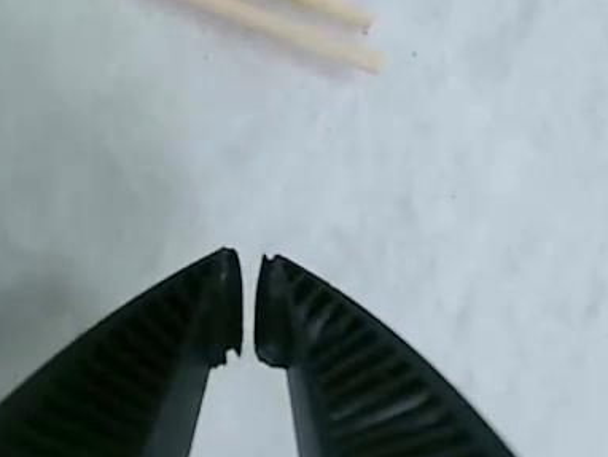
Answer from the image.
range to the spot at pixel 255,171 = 166 millimetres.
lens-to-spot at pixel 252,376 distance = 161 millimetres.
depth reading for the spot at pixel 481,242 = 190 millimetres.
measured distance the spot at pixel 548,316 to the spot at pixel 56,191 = 130 millimetres.
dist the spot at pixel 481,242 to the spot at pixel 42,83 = 115 millimetres.
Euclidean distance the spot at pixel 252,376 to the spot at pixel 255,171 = 46 millimetres.
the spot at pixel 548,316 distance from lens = 195 millimetres.
